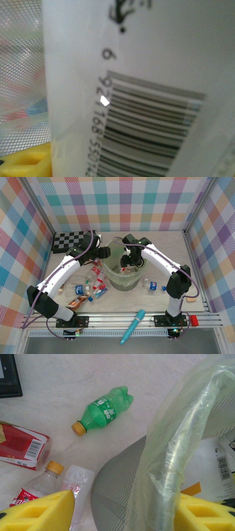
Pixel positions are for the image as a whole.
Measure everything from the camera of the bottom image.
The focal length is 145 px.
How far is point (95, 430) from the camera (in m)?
0.353
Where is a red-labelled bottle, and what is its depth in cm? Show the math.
Pixel: (23, 446)
Edge pixels: (16, 464), (27, 429)
Size in pixels = √((27 - 16)² + (464 - 429)²) = 37 px
Physical size ≈ 6.2 cm
Distance = focal length × physical size / size in pixels = 145 × 6.2 / 37 = 24.3 cm
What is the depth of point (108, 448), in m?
0.352
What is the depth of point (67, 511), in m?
0.082
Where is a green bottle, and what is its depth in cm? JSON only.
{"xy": [104, 411], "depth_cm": 30.6}
